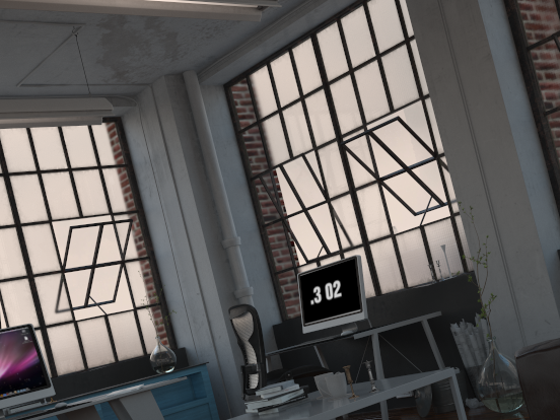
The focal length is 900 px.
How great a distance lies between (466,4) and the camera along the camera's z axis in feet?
19.9

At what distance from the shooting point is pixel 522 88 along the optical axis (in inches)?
239

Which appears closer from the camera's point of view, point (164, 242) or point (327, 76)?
point (327, 76)

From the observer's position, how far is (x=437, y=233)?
22.3ft

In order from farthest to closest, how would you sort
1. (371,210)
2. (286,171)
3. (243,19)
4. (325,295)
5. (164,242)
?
(164,242) > (286,171) > (371,210) > (325,295) > (243,19)

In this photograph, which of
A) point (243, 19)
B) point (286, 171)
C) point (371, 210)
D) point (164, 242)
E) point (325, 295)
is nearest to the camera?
point (243, 19)

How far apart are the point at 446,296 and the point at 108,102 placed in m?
2.80

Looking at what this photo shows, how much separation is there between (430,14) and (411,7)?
0.18 m

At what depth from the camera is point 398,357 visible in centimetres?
701

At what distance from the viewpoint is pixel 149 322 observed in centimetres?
832

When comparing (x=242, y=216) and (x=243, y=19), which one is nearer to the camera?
(x=243, y=19)

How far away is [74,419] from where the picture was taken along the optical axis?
5.98 m

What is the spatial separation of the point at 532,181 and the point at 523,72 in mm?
759

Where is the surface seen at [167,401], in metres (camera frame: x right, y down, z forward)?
(-0.96, 1.63, 7.58)

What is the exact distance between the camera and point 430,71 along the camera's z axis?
6.32 m

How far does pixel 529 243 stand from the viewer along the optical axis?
230 inches

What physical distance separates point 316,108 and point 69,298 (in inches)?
106

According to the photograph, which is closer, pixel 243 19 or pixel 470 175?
pixel 243 19

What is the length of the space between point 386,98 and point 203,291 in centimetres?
237

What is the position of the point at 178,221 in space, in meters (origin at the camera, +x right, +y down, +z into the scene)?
(-0.92, 0.11, 8.18)

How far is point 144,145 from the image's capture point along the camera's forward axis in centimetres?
845

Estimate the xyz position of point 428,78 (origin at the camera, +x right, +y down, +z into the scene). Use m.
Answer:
(1.03, -0.90, 6.34)

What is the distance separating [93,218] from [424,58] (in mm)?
33146
